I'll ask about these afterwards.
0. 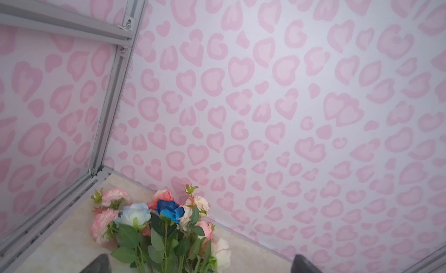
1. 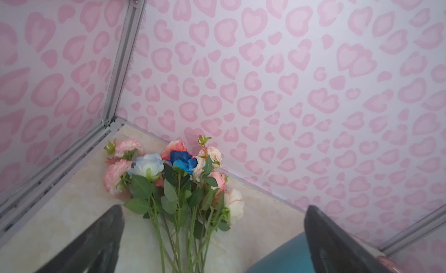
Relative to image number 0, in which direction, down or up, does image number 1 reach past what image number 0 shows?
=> down
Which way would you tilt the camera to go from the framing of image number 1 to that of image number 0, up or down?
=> up
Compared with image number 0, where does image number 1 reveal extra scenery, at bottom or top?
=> bottom
